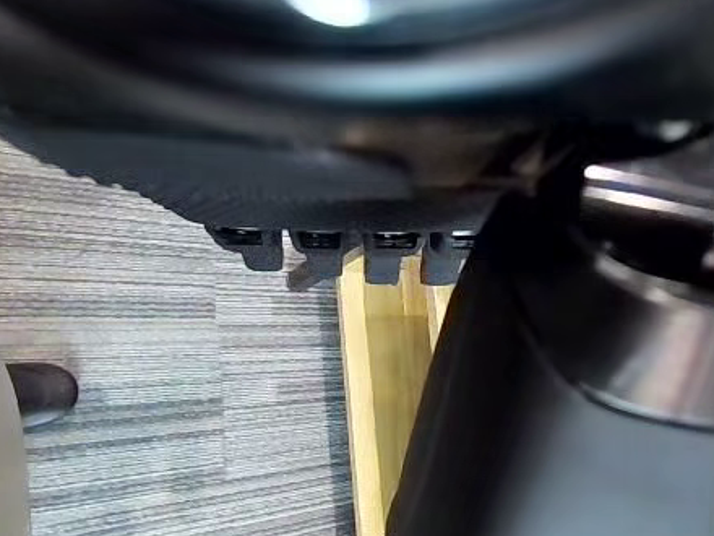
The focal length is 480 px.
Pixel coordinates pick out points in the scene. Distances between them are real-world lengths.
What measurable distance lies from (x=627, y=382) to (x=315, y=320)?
62.6 cm

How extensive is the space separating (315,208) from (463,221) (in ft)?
0.070

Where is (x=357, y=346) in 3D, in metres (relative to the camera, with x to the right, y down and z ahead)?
(0.001, 0.093, 0.558)

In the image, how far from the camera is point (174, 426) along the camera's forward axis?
0.542 metres

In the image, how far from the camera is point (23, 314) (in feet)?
1.638

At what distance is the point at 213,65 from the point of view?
0.138ft

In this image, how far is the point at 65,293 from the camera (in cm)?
52.2

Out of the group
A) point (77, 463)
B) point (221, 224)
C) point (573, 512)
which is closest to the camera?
point (573, 512)

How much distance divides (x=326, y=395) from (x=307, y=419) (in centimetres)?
4.2

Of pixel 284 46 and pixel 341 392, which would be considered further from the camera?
pixel 341 392

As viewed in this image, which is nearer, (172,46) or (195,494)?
(172,46)

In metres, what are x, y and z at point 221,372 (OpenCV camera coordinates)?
(-0.165, 0.128, 0.580)

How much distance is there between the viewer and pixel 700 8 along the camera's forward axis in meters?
0.039

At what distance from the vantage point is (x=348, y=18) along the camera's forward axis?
0.134 feet

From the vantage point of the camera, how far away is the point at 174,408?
21.50 inches

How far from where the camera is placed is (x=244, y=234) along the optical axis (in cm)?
9.7

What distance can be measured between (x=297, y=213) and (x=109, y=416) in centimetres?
53.8

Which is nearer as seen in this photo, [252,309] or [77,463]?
[77,463]

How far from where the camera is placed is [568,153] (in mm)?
47

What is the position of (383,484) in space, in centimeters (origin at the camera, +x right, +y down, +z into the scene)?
(3.0, 24.8, 52.7)

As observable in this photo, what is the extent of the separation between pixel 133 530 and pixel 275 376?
228mm

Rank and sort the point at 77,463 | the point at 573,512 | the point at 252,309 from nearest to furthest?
the point at 573,512 → the point at 77,463 → the point at 252,309

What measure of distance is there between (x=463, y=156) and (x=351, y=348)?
1.710ft
